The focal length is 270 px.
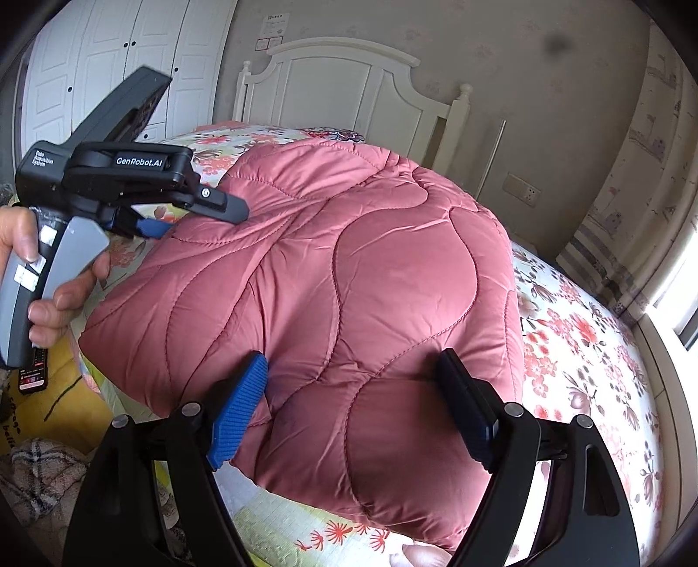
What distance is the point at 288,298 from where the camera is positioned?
0.396 ft

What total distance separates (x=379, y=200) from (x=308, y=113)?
143.2 centimetres

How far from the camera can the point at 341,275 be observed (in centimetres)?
12.7

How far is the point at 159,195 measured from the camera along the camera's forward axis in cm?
9.9

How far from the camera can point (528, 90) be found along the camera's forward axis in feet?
2.341

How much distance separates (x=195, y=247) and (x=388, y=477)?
13.9cm

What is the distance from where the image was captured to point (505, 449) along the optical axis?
0.057m

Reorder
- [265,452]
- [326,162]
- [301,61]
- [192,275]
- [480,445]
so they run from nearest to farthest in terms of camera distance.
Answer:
1. [480,445]
2. [265,452]
3. [192,275]
4. [326,162]
5. [301,61]

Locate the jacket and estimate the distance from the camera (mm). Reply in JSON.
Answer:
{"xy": [349, 271], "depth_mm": 129}

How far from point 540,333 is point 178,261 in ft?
1.180

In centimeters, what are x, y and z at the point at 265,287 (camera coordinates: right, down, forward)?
(-4.0, -0.1, 12.0)

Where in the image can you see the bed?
[589, 371]

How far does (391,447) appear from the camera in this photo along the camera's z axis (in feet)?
0.291

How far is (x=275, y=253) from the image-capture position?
0.129m

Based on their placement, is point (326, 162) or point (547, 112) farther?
point (547, 112)

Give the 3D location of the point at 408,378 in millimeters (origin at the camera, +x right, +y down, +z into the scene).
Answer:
(24, 38, 107)

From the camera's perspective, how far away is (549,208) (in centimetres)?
91.0

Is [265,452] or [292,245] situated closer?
[265,452]

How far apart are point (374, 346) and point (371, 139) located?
4.255ft

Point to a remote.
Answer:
(33,371)

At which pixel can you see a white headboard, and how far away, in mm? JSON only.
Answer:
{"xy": [340, 83], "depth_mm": 1081}
